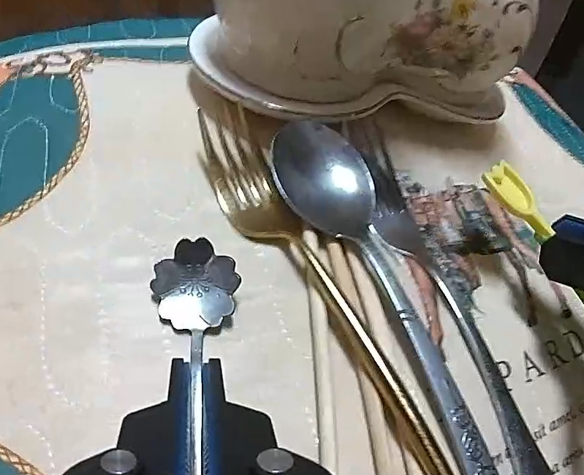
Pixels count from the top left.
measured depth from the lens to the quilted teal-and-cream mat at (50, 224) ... 5.7 inches.
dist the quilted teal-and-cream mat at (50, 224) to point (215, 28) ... 5.3 inches.
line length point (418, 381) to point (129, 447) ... 4.0 inches.
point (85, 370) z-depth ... 4.7 inches.
